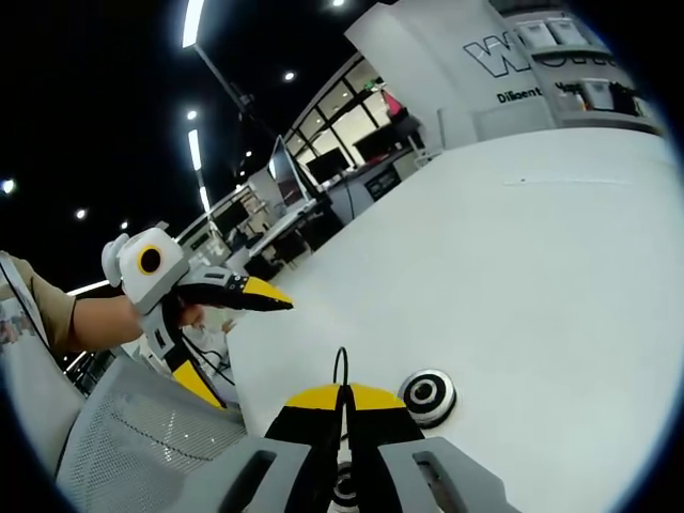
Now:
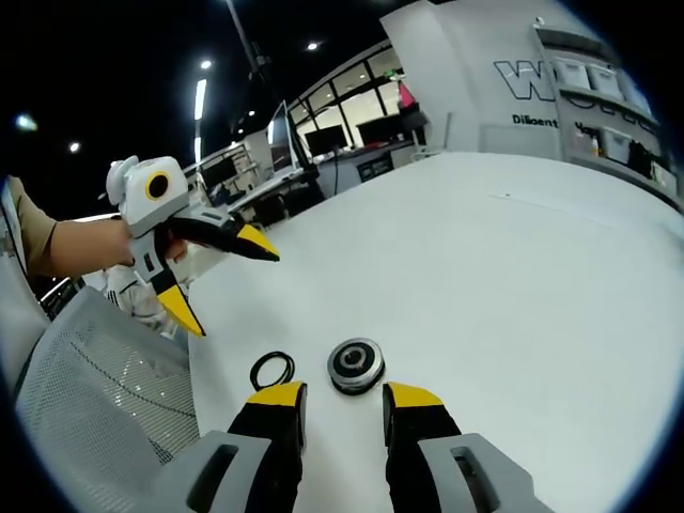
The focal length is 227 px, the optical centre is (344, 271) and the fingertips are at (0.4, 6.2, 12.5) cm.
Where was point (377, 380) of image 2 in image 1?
[450, 411]
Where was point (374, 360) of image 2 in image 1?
[446, 391]
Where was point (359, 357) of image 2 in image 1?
[430, 390]
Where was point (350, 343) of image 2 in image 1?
[417, 376]
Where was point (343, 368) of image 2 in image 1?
[415, 404]
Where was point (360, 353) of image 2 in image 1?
[430, 386]
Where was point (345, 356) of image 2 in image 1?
[415, 391]
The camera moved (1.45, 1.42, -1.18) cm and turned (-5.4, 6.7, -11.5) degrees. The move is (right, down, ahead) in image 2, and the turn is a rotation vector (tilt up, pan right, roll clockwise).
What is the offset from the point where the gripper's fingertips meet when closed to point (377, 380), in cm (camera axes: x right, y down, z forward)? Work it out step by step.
In image 1: (450, 411)
Lens distortion: too large to triangulate
Depth by eye: about 14.9 cm
Right of the camera: about 2.4 cm
Down from the camera: about 7.9 cm
Offset = (right, down, depth) - fingertips = (2.4, 7.9, 14.9) - (0.4, 6.2, 12.5) = (2.0, 1.7, 2.4) cm
Between the fingers? no
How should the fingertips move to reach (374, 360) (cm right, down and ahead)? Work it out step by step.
In image 1: (446, 391)
Lens distortion: too large to triangulate
Depth by eye: about 15.0 cm
Right of the camera: about 2.1 cm
Down from the camera: about 6.3 cm
Offset = (right, down, depth) - fingertips = (2.1, 6.3, 15.0) - (0.4, 6.2, 12.5) = (1.7, 0.1, 2.5) cm
Between the fingers? no
